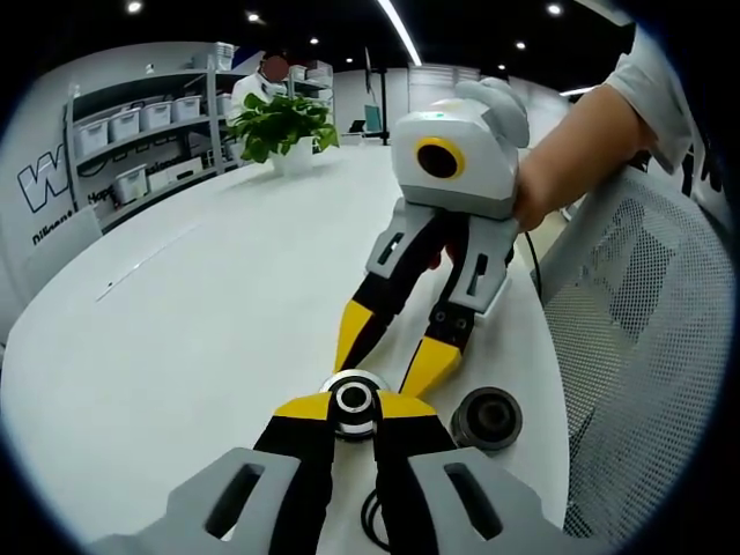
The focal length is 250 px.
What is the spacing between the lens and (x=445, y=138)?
0.318 ft

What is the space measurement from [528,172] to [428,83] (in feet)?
18.36

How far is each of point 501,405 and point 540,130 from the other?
5774mm

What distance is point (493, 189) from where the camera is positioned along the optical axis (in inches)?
4.20

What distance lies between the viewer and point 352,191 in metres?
0.52

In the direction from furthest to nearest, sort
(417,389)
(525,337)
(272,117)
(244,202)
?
(272,117) → (244,202) → (525,337) → (417,389)

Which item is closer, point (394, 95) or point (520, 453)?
point (520, 453)

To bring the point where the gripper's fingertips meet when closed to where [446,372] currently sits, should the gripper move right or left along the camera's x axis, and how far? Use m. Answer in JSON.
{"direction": "right", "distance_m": 0.044}

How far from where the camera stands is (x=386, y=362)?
164 millimetres

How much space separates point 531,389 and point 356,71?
5.88m

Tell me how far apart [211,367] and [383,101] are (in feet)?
7.35

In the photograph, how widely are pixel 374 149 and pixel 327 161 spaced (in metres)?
0.52

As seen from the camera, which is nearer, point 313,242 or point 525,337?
point 525,337

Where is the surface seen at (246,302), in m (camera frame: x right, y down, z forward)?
(-0.112, 0.021, 0.218)

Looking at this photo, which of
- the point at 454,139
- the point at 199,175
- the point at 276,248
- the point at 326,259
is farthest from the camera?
the point at 199,175

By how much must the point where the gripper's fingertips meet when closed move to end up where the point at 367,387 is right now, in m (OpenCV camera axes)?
(-0.001, 0.000, 0.009)

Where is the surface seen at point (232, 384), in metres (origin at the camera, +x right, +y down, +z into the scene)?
(-0.092, 0.073, 0.145)

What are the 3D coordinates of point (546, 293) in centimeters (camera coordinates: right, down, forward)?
(21.9, 1.5, 23.2)

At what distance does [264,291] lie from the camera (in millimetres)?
231

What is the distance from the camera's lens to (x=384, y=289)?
154mm

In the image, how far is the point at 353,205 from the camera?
0.44 metres

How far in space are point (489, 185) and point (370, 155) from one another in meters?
1.14

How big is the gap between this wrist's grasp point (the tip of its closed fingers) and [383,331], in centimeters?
5.6

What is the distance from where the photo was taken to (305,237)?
32.8 centimetres

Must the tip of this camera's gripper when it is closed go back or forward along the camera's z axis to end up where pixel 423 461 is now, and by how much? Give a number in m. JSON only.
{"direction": "back", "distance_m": 0.061}

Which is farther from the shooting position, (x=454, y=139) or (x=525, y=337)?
(x=525, y=337)

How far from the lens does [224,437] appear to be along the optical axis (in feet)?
0.36
